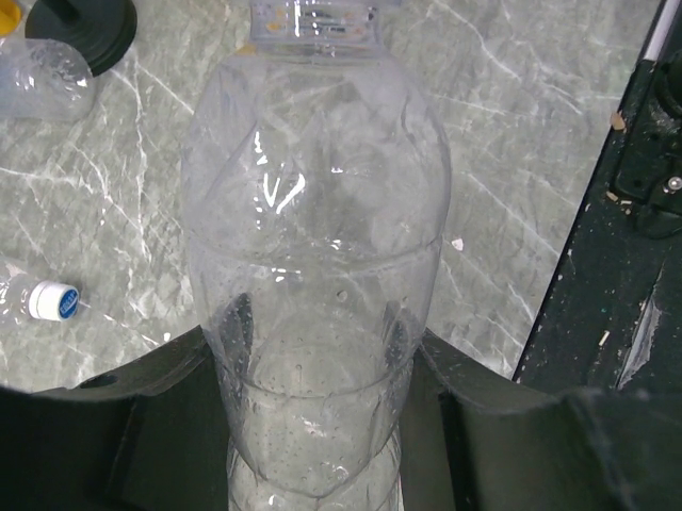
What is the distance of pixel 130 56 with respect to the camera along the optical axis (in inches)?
15.67

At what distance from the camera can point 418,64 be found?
35.7 centimetres

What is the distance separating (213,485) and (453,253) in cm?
26.0

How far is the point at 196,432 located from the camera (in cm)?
8.3

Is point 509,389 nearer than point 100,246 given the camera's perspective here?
Yes

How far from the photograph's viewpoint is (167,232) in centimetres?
35.6

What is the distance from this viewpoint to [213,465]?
96 millimetres

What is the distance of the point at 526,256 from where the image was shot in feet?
1.028

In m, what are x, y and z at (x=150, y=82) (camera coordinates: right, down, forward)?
(-0.178, -0.165, 0.389)

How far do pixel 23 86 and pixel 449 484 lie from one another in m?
0.451

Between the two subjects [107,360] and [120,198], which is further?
[120,198]

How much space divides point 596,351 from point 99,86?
0.483 metres

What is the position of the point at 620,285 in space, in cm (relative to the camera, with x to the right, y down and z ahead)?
(20.3, 2.0, 29.9)

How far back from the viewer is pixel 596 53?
1.111 feet

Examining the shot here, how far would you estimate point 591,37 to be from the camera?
1.121 feet

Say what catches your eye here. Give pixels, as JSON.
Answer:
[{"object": "clear bottle", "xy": [314, 245]}]

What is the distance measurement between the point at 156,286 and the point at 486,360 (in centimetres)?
26.9

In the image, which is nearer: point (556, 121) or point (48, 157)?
point (556, 121)
